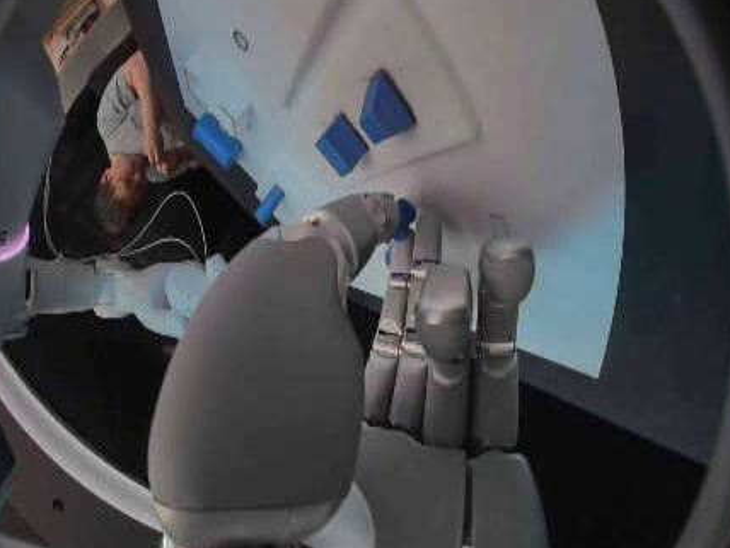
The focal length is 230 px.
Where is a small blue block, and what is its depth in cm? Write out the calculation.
Location: (386, 111)
Endpoints: (368, 82), (395, 135)
Span in the image = √((395 − 368)² + (135 − 82)²) = 59 px
True span ≈ 2.1 cm
Depth = focal length × true span ÷ span in the image = 230 × 2.1 ÷ 59 = 8.2 cm
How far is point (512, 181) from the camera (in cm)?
7.9
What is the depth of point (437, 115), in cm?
7.6
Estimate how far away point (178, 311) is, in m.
0.38
